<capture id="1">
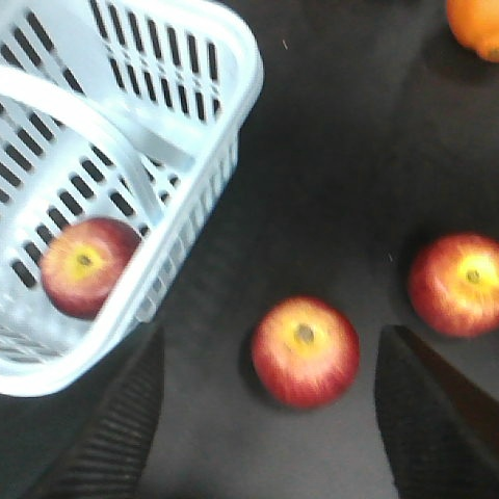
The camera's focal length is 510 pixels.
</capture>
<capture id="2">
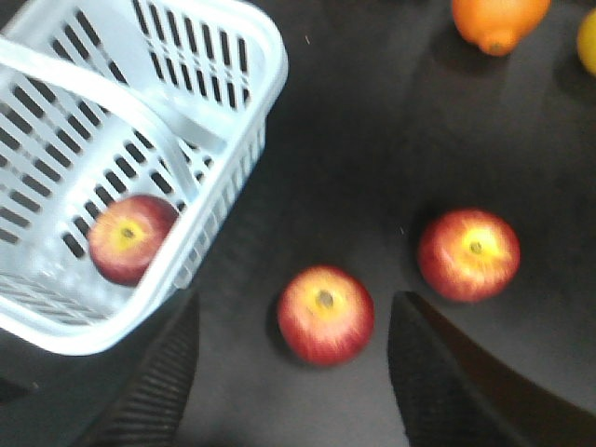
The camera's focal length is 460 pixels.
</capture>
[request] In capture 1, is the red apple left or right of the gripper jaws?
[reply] Right
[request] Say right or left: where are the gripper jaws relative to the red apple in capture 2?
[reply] Left
